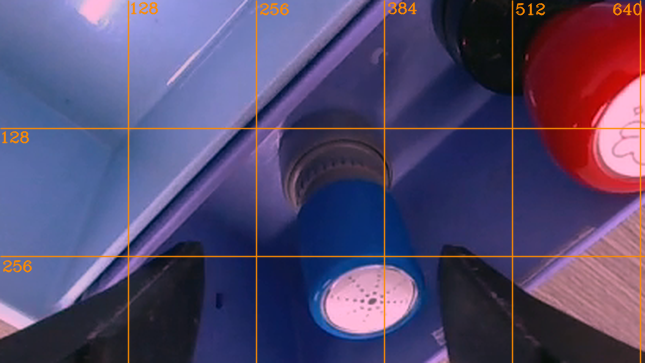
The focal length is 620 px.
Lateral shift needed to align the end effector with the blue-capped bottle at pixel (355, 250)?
0.3 inches right, more or less.

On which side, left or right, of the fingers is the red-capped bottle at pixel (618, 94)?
Hmm, right.

